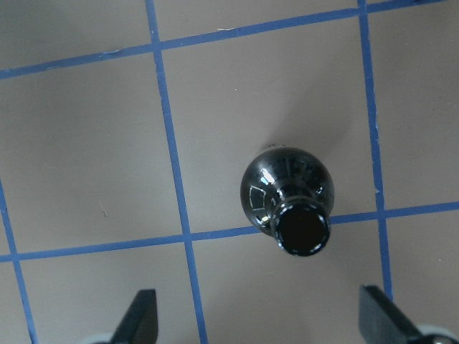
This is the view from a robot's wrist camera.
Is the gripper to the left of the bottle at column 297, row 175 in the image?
yes

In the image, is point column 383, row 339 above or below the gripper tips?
Below.

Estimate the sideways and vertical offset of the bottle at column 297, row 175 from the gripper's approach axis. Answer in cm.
Right by 3.4 cm and up by 5.0 cm.

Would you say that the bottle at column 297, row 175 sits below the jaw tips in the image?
No.

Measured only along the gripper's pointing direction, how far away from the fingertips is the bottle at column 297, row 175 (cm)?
Approximately 7.5 cm.

